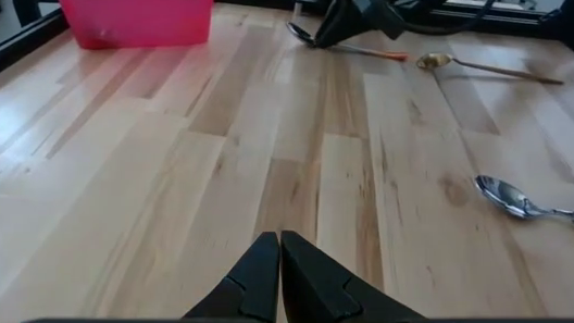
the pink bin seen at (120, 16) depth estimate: 16.5 in.
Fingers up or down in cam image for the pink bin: Up.
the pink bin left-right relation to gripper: Left.
